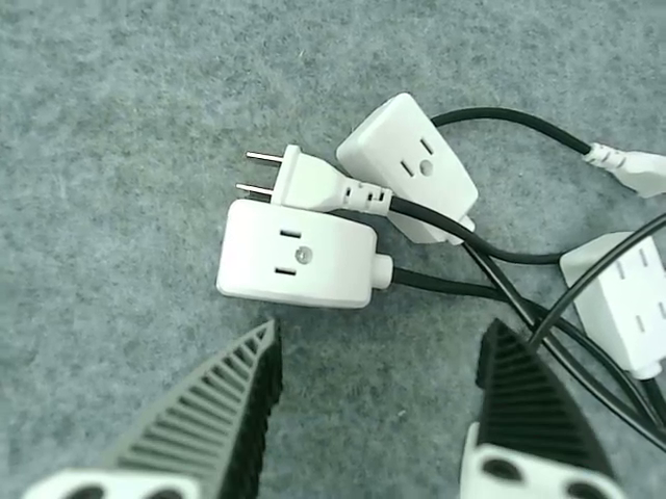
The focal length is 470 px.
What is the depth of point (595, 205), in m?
0.211
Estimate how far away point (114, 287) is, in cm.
15.1
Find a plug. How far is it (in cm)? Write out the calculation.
Location: (285, 255)
Endpoints: (223, 245), (391, 271)
Size in the image = sqrt((391 - 223)^2 + (271 - 245)^2) = 170 px
Actual size: about 5.7 cm
Depth = focal length * actual size / size in the image = 470 * 5.7 / 170 = 15.8 cm
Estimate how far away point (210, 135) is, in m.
0.172
